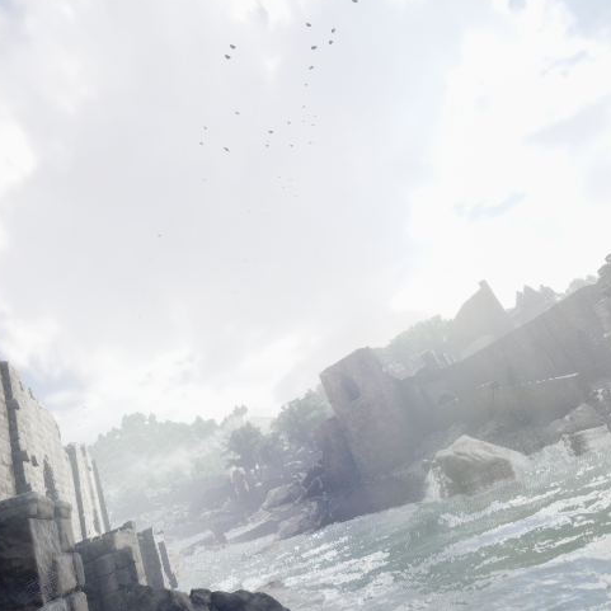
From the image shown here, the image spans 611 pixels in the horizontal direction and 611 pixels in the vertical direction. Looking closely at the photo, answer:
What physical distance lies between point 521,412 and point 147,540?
2574 centimetres

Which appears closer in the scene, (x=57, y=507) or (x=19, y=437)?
(x=57, y=507)

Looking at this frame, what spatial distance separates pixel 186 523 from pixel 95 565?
65.7 m

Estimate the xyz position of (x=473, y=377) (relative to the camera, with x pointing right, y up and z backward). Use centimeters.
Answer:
(1791, -799, -4384)

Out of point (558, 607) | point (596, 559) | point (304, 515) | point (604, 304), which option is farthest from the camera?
point (304, 515)

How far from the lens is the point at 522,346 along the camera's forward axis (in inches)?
1532

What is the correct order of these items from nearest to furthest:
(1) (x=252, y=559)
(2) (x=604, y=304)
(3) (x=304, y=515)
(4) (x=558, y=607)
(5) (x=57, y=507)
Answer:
(5) (x=57, y=507), (4) (x=558, y=607), (2) (x=604, y=304), (1) (x=252, y=559), (3) (x=304, y=515)

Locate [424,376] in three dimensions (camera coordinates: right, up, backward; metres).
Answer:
(13.74, -8.46, -47.07)

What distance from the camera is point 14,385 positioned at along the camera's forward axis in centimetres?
1378

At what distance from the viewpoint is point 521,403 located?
1151 inches

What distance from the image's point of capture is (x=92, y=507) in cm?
2415

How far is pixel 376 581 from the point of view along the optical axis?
13.9m

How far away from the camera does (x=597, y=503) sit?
51.6ft

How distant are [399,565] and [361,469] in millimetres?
23179

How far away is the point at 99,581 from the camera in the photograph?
11100 mm

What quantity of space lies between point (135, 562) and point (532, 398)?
2674cm

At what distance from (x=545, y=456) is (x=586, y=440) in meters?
2.60

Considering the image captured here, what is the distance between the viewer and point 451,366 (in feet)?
147

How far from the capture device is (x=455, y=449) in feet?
73.7

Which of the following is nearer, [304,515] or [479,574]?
[479,574]

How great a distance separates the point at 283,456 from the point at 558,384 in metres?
56.1

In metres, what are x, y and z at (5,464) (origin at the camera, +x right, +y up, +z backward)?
(-9.13, -4.88, -11.76)
